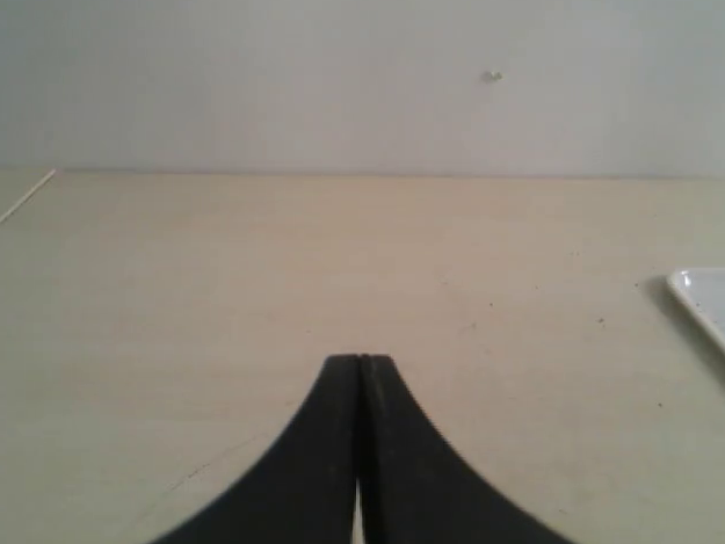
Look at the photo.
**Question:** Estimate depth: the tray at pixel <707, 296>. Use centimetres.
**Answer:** 48.8 centimetres

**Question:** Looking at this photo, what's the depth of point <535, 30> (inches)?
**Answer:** 24.2 inches

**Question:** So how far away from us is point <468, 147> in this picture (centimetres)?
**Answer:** 69.4 centimetres

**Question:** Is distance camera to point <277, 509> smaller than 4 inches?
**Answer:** Yep

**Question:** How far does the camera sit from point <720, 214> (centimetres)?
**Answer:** 61.9 centimetres

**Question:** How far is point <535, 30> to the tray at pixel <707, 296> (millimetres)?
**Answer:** 325 millimetres

